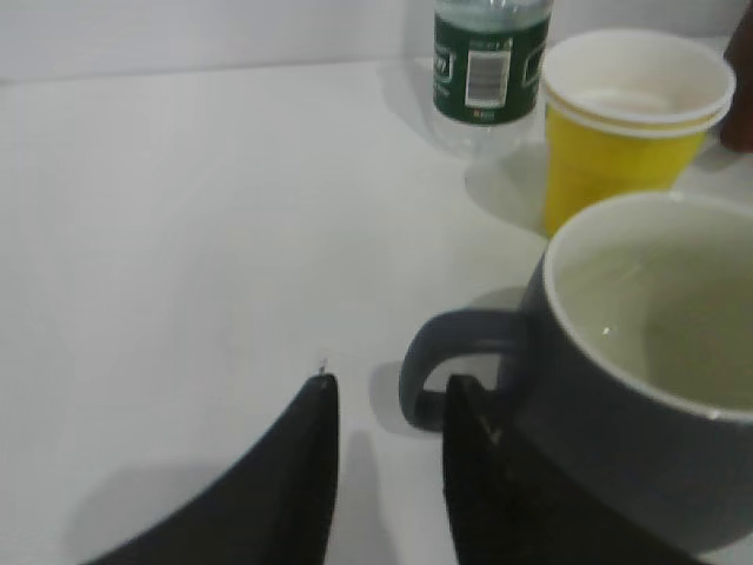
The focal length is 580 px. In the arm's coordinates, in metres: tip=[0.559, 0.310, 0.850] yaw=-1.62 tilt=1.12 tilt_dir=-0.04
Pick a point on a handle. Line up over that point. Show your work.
Handle: at (464, 332)
Where the gripper would land: (391, 561)
Error right in the image: about 0.022 m
Error up in the image: about 0.045 m
Image right, in the arm's axes = (cos(yaw), sin(yaw)) = (cos(-1.62), sin(-1.62)) = (-0.049, -0.999)
Image up, in the arm's axes = (-sin(yaw), cos(yaw)) = (0.999, -0.049)
Move = error right * image right + error up * image up = 0.022 * (-0.049, -0.999) + 0.045 * (0.999, -0.049) = (0.044, -0.024) m
Target = tip + move = (0.559, 0.310) + (0.044, -0.024) = (0.603, 0.286) m
Distance to move = sqrt(0.044^2 + (-0.024)^2) = 0.050 m
Lined up before the move (within 0.02 m)? 0.050 >= 0.02, so no
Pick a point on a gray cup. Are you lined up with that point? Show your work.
Gray cup: at (626, 346)
Where the gripper would land: (391, 561)
Error right in the image: about 0.090 m
Error up in the image: about 0.072 m
Image right, in the arm's axes = (cos(yaw), sin(yaw)) = (cos(-1.62), sin(-1.62)) = (-0.049, -0.999)
Image up, in the arm's axes = (-sin(yaw), cos(yaw)) = (0.999, -0.049)
Move = error right * image right + error up * image up = 0.090 * (-0.049, -0.999) + 0.072 * (0.999, -0.049) = (0.068, -0.093) m
Target = tip + move = (0.559, 0.310) + (0.068, -0.093) = (0.627, 0.217) m
Distance to move = sqrt(0.068^2 + (-0.093)^2) = 0.115 m
Lined up (within 0.02 m)? 0.115 >= 0.02, so no
